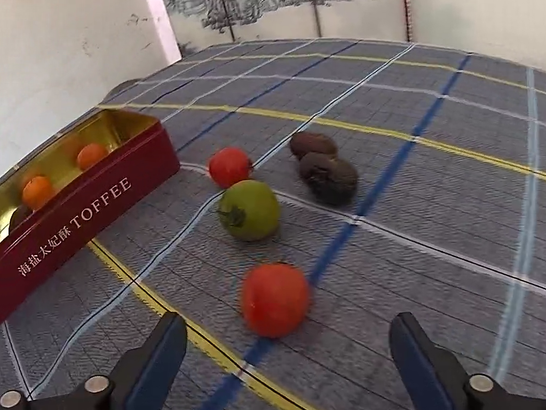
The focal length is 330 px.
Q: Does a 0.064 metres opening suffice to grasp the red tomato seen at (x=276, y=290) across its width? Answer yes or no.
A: yes
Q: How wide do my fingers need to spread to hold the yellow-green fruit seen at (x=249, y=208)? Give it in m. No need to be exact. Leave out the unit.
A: 0.03
